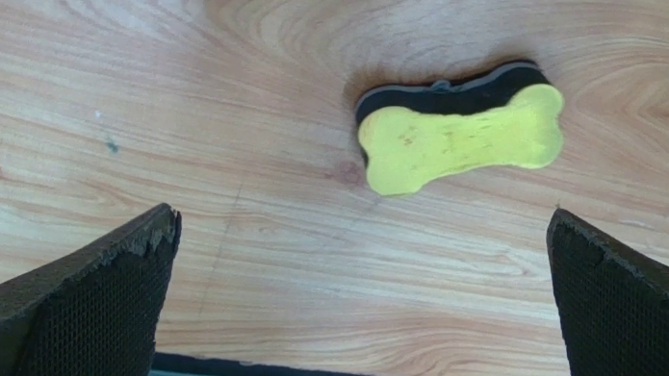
Q1. How far away does the surface at column 629, row 28 sit from the point where this was shot?
A1. about 219 mm

Q2. Find the real distance, not the image one, between the black underside at pixel column 462, row 99 and the surface at column 553, row 74.
A2. about 41 mm

Q3. quick q: the black underside at pixel column 462, row 99 under 100 mm from the cam?
A3. no

